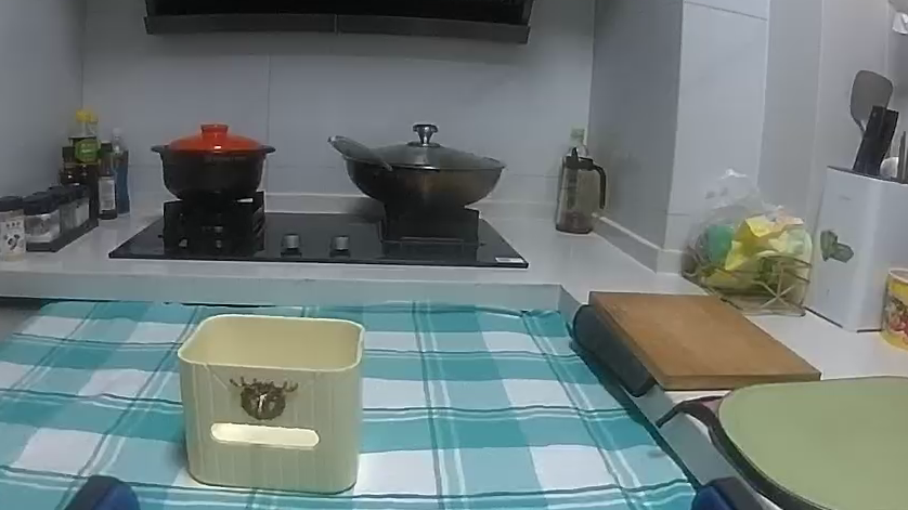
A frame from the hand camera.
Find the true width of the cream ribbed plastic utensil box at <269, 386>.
158 millimetres.
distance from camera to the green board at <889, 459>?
489 millimetres.
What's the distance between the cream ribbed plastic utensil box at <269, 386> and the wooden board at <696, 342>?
522 millimetres.
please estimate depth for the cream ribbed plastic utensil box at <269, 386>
548 millimetres.
